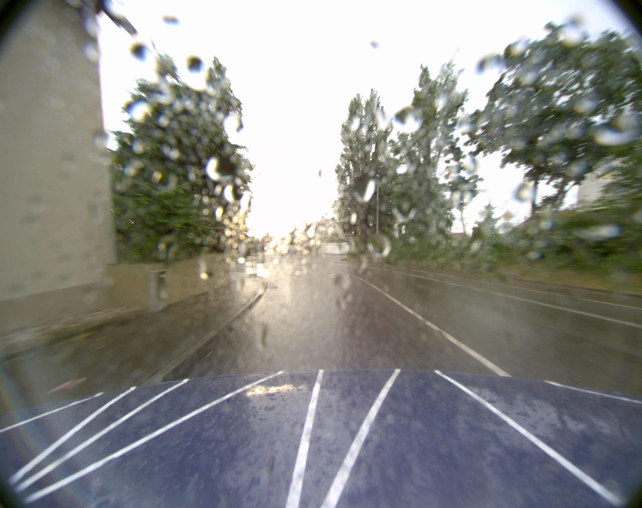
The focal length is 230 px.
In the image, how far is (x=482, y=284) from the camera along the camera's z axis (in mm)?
9670

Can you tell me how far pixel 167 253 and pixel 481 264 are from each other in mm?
14520

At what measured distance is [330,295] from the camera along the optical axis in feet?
27.8

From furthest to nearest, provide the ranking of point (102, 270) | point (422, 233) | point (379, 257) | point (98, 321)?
point (379, 257)
point (422, 233)
point (102, 270)
point (98, 321)

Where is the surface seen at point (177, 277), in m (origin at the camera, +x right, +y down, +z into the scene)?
(-4.74, 0.69, 7.36)

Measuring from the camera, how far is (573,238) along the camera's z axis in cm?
852

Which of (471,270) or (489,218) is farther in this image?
(489,218)

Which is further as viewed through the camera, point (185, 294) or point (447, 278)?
point (447, 278)

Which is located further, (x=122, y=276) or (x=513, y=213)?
(x=513, y=213)

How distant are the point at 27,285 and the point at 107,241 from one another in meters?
1.90

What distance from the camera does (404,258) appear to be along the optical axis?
2041cm

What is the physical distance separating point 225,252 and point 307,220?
4931 cm

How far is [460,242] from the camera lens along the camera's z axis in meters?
15.4

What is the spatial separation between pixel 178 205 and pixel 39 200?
3073mm

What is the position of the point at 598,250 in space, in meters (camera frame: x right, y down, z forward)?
(9.88, -0.21, 8.07)

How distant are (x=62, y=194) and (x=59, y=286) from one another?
1961mm

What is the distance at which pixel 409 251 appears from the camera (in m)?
20.3

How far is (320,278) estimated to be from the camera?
14613mm

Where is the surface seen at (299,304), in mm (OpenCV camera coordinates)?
(-767, 1597, 7505)

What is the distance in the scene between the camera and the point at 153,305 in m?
5.92

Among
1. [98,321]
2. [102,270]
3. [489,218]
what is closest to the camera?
[98,321]

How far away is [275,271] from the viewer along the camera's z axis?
22.7 m

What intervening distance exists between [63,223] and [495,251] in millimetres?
17186
